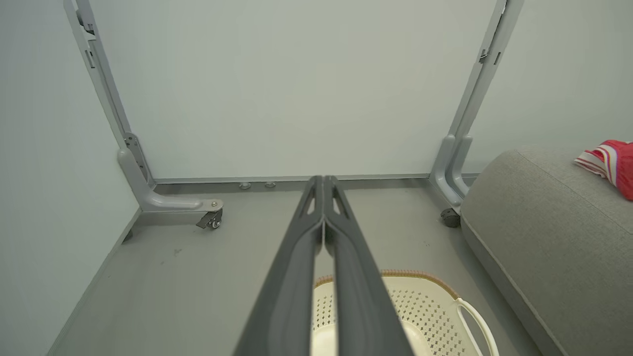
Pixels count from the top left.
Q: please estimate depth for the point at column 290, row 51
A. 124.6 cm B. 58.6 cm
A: B
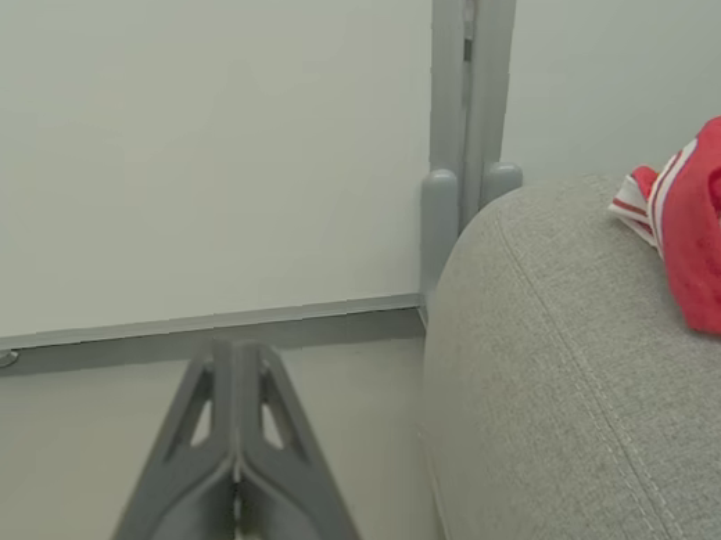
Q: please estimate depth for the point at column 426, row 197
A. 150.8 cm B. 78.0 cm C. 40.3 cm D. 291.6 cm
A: B
